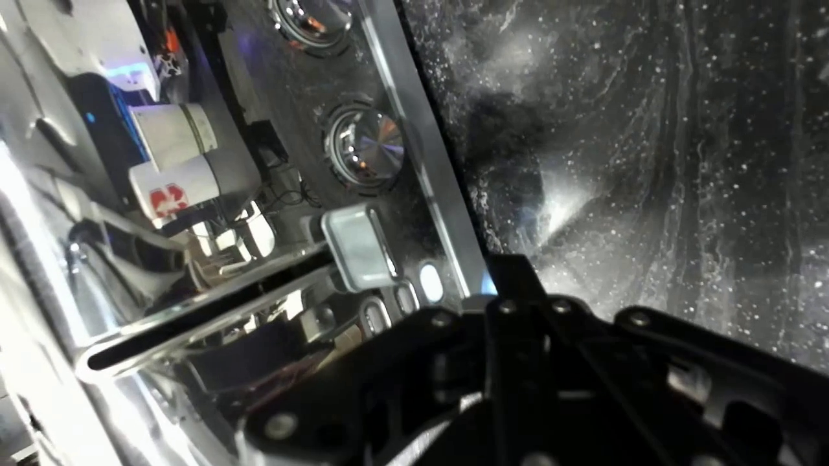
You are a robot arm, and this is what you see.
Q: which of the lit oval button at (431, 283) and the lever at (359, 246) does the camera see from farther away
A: The lit oval button
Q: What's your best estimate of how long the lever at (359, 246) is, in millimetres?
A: About 30 millimetres
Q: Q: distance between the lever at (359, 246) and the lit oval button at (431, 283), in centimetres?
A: About 5.2 centimetres
